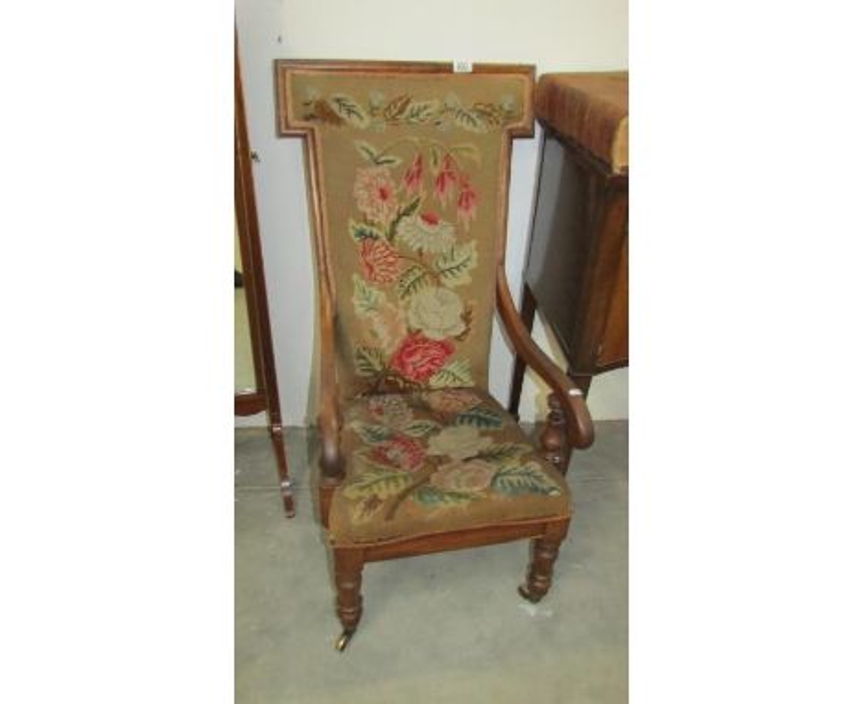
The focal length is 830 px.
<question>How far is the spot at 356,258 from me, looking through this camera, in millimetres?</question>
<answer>About 1863 millimetres.</answer>
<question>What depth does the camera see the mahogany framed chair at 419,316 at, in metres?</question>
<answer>About 1.912 metres.</answer>
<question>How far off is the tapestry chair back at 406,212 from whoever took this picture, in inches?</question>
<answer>About 73.1 inches.</answer>
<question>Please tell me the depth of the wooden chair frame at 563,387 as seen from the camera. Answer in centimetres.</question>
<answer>About 168.4 centimetres.</answer>
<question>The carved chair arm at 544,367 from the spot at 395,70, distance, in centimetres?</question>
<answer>About 72.1 centimetres.</answer>
